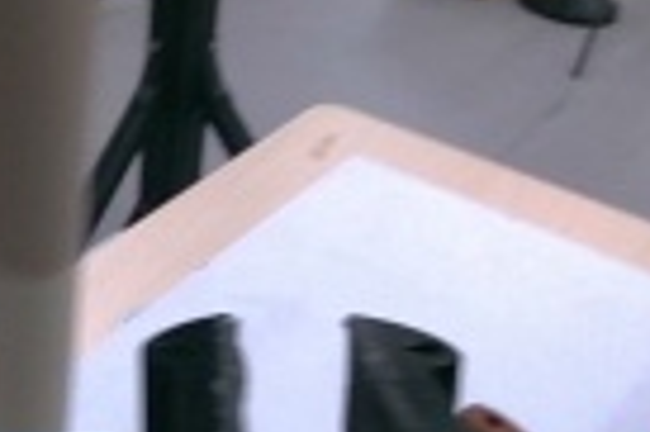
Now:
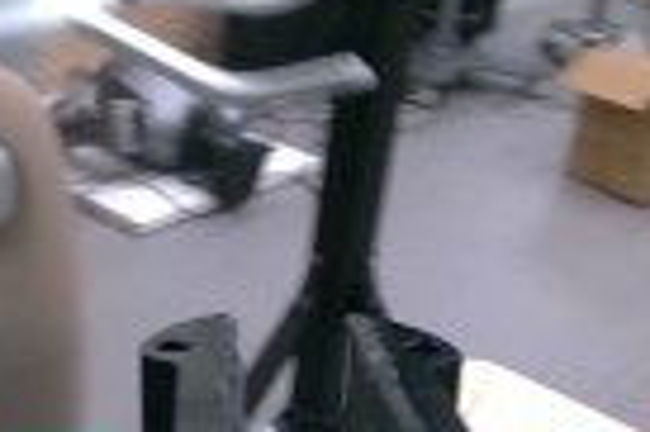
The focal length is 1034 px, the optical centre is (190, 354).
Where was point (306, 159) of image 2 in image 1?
out of view
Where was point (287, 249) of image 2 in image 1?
[125, 54]
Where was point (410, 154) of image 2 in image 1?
out of view
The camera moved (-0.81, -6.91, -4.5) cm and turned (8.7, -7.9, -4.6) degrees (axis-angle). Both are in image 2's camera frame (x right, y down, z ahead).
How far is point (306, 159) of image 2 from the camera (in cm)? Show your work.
Match in image 1: out of view, so can't triangulate
Depth ≈ 291.5 cm
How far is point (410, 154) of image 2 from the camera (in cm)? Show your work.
Match in image 1: out of view, so can't triangulate
Depth ≈ 310.6 cm
